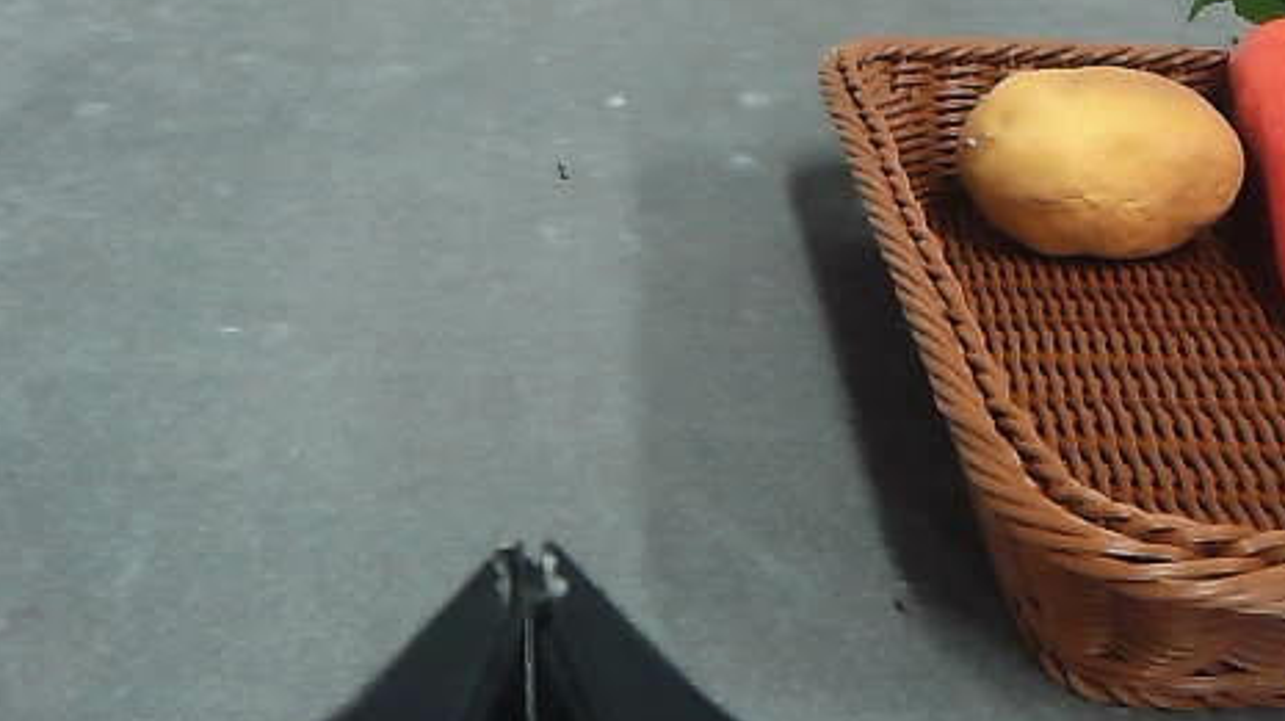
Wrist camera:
[request] Would a ruler show the rounded orange-yellow fruit at (1095, 164) as wider than 3 cm?
Options: Yes | No
[reply] Yes
[request] What is the true length of the rounded orange-yellow fruit at (1095, 164), not its size in pixels?
Options: 4 cm | 9 cm
[reply] 9 cm
[request] Give me the range from the camera to the rounded orange-yellow fruit at (1095, 164).
Options: 178 cm | 18 cm | 38 cm | 83 cm
[reply] 38 cm
